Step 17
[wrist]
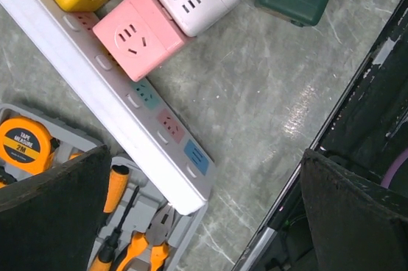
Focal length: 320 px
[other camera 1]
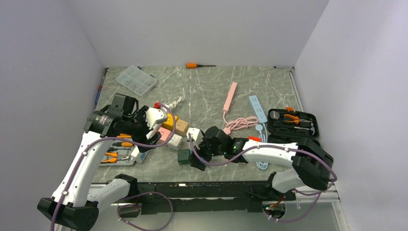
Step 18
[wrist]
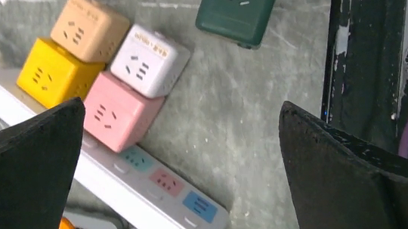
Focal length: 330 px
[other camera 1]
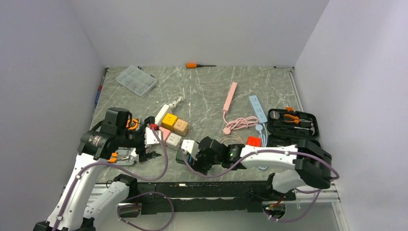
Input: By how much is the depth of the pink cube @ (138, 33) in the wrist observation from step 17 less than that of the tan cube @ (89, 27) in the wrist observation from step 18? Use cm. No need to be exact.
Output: 7 centimetres
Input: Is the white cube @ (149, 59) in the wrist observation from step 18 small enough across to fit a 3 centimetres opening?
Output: no
